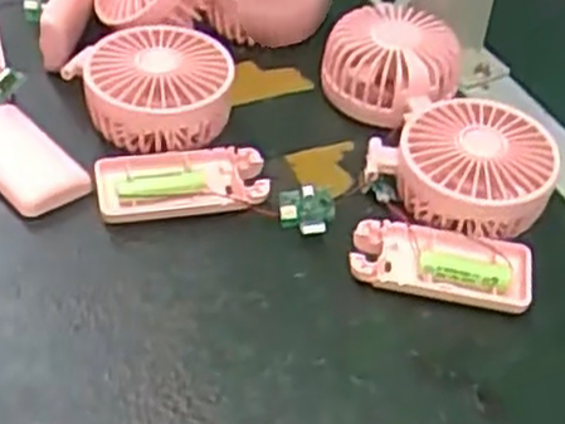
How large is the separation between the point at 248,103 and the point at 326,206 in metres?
0.125

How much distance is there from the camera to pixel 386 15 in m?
0.606

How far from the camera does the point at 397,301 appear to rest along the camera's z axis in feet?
1.551

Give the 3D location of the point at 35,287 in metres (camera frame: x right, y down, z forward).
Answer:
(-0.126, 0.038, 0.456)

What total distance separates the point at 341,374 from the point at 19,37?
0.366 metres

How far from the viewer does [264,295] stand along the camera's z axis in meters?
0.466

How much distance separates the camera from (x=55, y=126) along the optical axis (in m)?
0.560

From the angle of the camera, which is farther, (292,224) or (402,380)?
(292,224)

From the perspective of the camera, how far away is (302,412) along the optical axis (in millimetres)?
415

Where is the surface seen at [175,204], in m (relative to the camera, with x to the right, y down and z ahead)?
(-0.060, -0.004, 0.503)

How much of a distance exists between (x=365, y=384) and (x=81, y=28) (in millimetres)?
345

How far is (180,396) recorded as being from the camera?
1.361ft

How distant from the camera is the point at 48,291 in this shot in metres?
0.455

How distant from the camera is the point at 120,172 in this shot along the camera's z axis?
1.661 ft

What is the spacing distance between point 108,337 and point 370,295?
0.450 ft

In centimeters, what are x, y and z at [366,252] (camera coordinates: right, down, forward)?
(4.5, 2.2, 48.3)

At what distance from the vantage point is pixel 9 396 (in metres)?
0.409

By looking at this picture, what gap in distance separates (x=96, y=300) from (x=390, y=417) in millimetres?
158

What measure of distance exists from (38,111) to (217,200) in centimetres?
13.4

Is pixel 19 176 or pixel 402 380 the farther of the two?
pixel 19 176

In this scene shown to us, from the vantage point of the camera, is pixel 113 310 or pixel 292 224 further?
pixel 292 224
